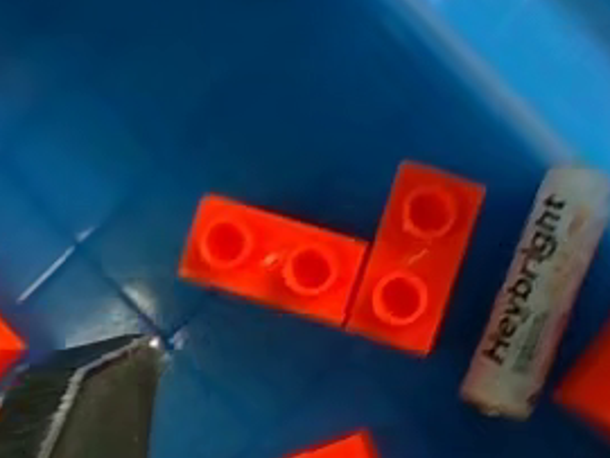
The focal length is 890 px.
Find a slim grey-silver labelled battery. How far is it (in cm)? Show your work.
Position in the image: (534, 285)
Opposite edges: (491, 413), (588, 167)
Span in pixels = sqrt((588 - 491)**2 + (413 - 167)**2) = 264 px
Real span ~ 4.8 cm
Distance = focal length * real span / span in pixels = 890 * 4.8 / 264 = 16.2 cm
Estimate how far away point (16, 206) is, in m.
0.182
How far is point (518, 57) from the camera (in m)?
0.169
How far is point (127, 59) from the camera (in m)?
0.180
